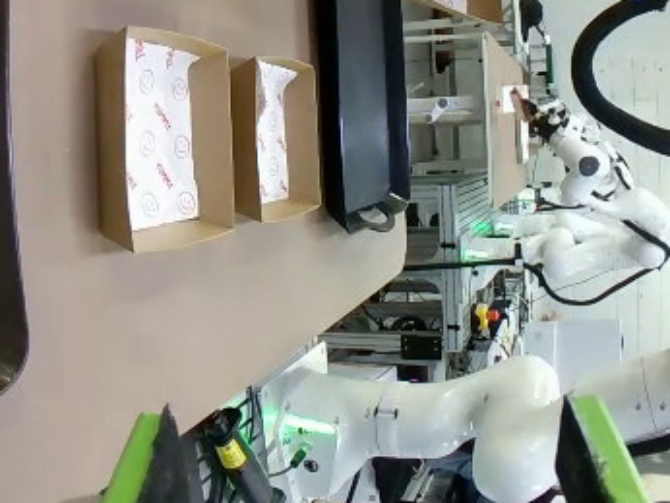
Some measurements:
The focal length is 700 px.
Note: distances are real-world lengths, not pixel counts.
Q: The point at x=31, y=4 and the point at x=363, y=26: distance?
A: approximately 59.7 cm
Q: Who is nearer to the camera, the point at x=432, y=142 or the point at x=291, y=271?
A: the point at x=291, y=271
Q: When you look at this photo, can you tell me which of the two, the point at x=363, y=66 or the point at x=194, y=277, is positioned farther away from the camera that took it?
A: the point at x=363, y=66
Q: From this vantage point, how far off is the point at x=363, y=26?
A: approximately 90.0 cm
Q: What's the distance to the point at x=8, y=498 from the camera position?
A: approximately 35.4 cm
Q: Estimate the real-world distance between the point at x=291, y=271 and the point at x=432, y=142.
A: approximately 239.7 cm
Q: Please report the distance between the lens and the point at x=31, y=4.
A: approximately 36.7 cm
